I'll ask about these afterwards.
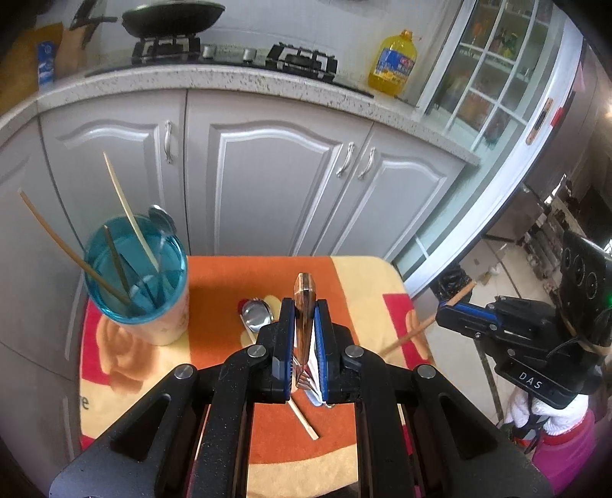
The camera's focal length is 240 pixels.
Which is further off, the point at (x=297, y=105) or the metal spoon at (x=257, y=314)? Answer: The point at (x=297, y=105).
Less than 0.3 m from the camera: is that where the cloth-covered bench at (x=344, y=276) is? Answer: Nope.
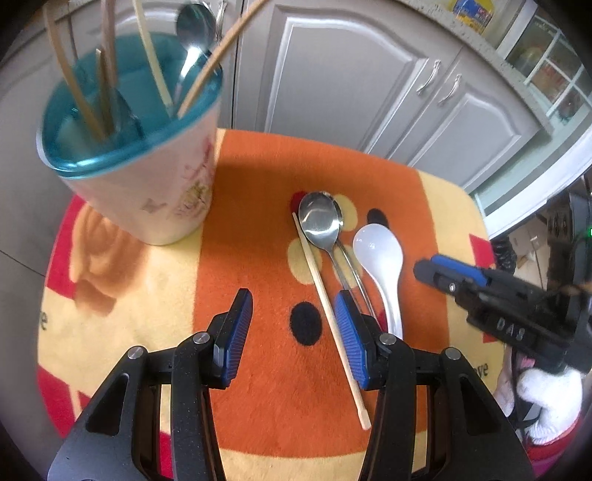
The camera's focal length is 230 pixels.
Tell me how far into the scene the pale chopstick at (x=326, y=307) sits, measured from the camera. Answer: ~0.180 m.
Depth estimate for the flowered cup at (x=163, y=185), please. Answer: ~0.104 m.
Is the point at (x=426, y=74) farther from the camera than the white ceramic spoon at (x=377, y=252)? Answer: Yep.
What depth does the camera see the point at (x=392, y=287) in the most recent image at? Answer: ~0.189 m.
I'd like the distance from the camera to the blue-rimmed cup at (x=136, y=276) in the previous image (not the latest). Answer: ~0.233 m.
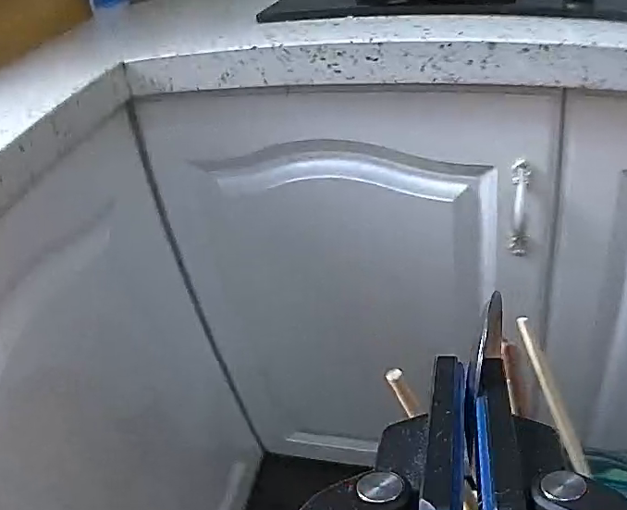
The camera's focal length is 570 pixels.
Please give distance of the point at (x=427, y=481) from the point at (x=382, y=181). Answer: ~0.494 m.
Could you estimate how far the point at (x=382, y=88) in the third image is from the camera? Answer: ~0.496 m.
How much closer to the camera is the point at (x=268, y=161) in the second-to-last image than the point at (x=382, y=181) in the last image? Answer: 0.331 m.
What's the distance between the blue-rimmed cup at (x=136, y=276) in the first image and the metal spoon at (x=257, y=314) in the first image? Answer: ~0.175 m.
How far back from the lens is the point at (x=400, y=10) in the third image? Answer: ~0.511 m.
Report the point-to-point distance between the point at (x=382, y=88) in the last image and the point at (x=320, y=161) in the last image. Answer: ~0.109 m.
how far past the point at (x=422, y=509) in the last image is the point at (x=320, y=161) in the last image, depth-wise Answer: ~0.495 m.
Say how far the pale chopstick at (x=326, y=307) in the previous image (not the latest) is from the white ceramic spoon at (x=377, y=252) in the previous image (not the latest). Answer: ~0.074 m.
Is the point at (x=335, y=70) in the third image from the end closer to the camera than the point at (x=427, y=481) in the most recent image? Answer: Nope.
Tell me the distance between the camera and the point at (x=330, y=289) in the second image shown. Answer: ~0.190 m.
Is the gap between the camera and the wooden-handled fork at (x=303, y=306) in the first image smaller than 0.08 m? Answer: Nope.
